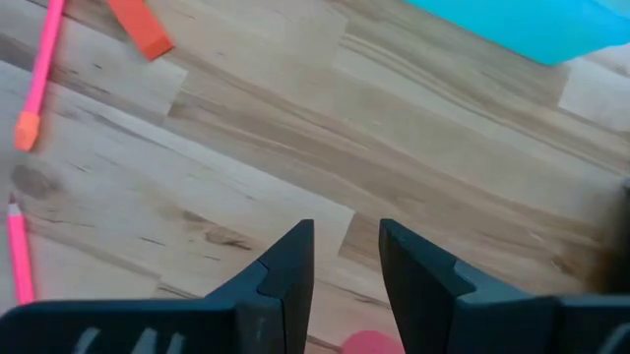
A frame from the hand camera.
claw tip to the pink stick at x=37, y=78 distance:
23.8 cm
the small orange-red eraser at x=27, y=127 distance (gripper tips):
23.0 cm
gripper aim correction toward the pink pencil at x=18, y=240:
20.4 cm to the left and 5.2 cm down
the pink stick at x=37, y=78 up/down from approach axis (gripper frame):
4.4 cm up
